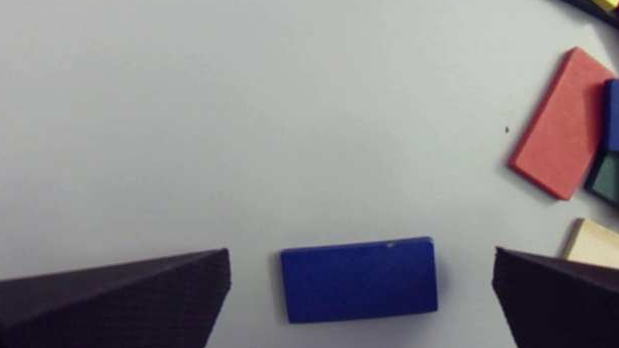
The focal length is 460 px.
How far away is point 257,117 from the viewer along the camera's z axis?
130 mm

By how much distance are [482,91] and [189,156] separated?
87mm

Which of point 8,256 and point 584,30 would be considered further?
point 8,256

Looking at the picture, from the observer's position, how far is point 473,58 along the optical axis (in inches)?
4.83

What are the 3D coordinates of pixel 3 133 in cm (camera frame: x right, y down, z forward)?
(-11.2, -1.3, 14.0)

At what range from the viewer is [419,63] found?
12.4 cm

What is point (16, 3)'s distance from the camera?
5.47 inches

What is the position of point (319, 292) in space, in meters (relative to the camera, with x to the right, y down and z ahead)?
(0.002, 0.033, 0.126)

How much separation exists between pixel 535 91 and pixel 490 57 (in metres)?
0.017

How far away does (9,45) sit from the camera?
13.9cm

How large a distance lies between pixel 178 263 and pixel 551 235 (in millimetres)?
103

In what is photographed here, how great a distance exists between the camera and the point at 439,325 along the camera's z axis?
12.6cm

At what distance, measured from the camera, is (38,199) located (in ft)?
0.456

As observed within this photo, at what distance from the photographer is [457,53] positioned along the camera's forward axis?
123 mm

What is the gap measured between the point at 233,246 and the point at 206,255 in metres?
0.025

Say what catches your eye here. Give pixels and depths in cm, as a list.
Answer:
- single blue brick (358, 279): 12.5 cm
